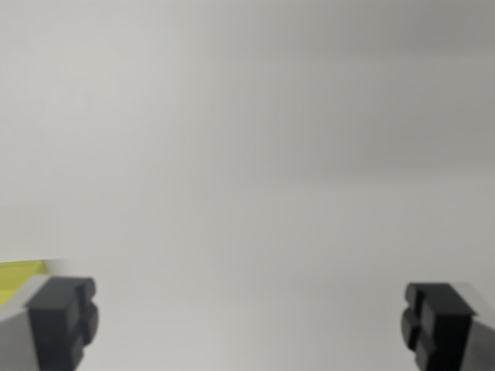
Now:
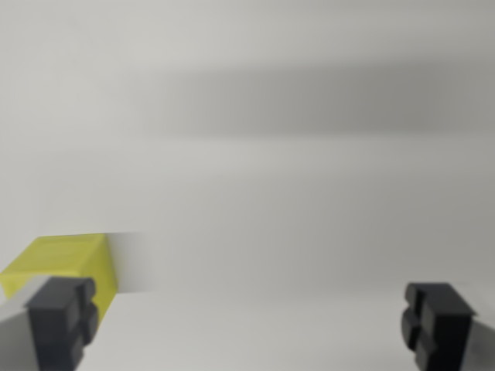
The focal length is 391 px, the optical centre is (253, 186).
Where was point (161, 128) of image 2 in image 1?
[76, 191]
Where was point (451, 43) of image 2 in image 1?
[270, 131]
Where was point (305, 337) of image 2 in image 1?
[200, 329]
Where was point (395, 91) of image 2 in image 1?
[237, 162]
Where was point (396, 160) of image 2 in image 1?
[246, 207]
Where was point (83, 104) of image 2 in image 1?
[20, 177]
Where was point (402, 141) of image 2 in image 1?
[248, 194]
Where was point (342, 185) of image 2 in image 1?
[210, 224]
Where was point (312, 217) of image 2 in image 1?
[193, 247]
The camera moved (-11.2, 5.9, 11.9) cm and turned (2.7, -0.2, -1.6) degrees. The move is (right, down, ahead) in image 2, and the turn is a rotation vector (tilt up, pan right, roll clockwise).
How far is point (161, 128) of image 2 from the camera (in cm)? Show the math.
Match in image 1: (76, 191)
Lens distortion: small
Without the rotation = (76, 191) rotated by (-2.7, 0.2, 1.6) degrees = (77, 204)
Shift in x = 77 - 161 = -84 px
Pixels from centre = 77 - 253 = -176 px
Depth = (focal length · move right - pixels from centre · move ahead) / shift = (391 · (-11.2) - (-176) · 11.9) / (-84) = (-4379.2 - (-2094.4)) / (-84) = -2284.8 / (-84) = 27.2 cm
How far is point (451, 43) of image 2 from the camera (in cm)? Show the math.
Match in image 1: (270, 131)
Lens distortion: small
Without the rotation = (270, 131) rotated by (-2.7, 0.2, 1.6) degrees = (273, 150)
Shift in x = 273 - 451 = -178 px
Pixels from centre = 273 - 253 = 20 px
Depth = (focal length · move right - pixels from centre · move ahead) / shift = (391 · (-11.2) - 20 · 11.9) / (-178) = (-4379.2 - 238) / (-178) = -4617.2 / (-178) = 25.9 cm
